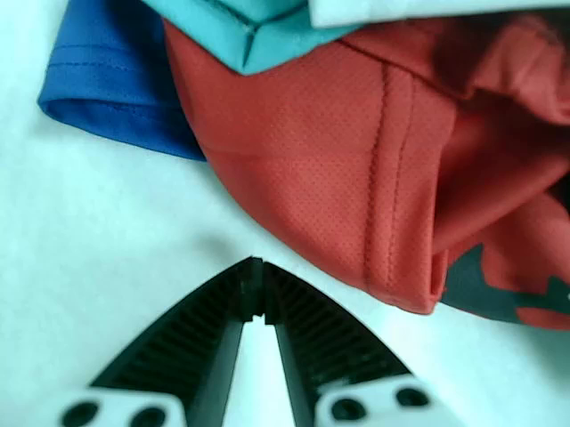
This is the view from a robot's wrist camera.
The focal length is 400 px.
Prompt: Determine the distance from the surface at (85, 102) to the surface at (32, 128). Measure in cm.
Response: 2.4

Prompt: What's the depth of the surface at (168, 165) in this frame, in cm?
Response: 15.4

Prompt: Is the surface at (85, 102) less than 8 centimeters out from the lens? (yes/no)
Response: No

